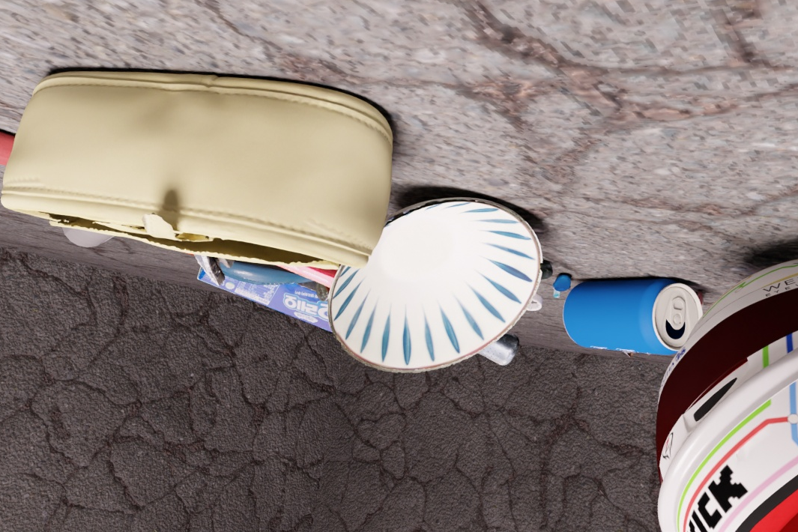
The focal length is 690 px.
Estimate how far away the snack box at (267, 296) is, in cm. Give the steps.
Opposite edges: (199, 270), (329, 321)
Actual size across the line of sight ≈ 19.4 cm
Apparent size = sqrt((329 - 199)^2 + (321 - 270)^2) = 140 px
Depth = focal length * actual size / apparent size = 690 * 19.4 / 140 = 95.6 cm
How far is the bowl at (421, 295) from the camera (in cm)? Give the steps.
Opposite edges: (330, 287), (538, 287)
Actual size across the line of sight ≈ 17.1 cm
Apparent size = 538 - 330 = 208 px
Depth = focal length * actual size / apparent size = 690 * 17.1 / 208 = 56.7 cm
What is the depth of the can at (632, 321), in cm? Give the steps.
Opposite edges: (563, 307), (702, 314)
Actual size across the line of sight ≈ 15.4 cm
Apparent size = sqrt((702 - 563)^2 + (314 - 307)^2) = 139 px
Depth = focal length * actual size / apparent size = 690 * 15.4 / 139 = 76.4 cm
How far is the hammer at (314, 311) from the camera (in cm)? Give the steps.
Opposite edges: (197, 256), (504, 364)
Actual size across the line of sight ≈ 30.6 cm
Apparent size = sqrt((504 - 197)^2 + (364 - 256)^2) = 325 px
Depth = focal length * actual size / apparent size = 690 * 30.6 / 325 = 65.0 cm
